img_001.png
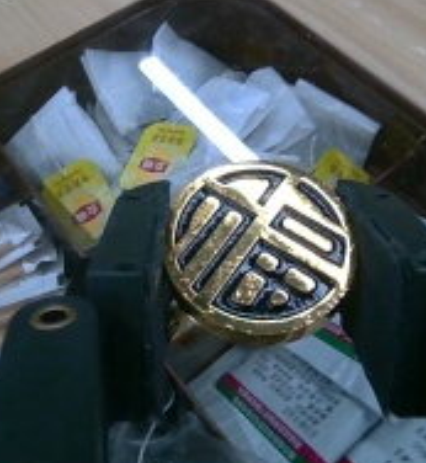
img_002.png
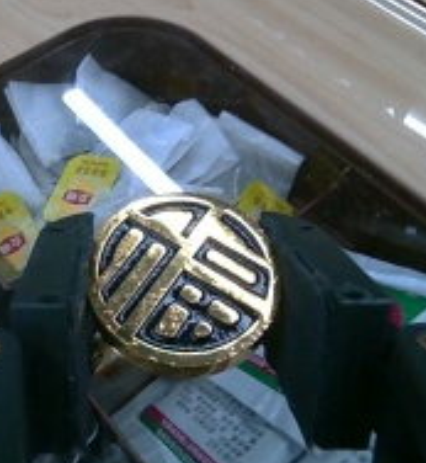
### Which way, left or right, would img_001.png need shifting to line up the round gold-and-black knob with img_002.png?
Left

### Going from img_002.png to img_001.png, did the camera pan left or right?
Left

